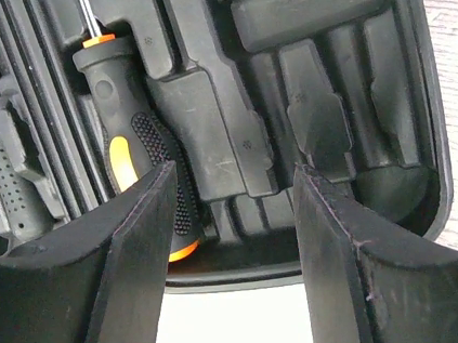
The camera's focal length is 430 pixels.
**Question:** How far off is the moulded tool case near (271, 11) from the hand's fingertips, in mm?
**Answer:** 61

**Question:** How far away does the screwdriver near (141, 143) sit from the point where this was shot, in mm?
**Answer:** 170

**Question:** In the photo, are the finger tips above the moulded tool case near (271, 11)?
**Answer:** no

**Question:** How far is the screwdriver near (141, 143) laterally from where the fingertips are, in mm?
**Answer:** left by 37

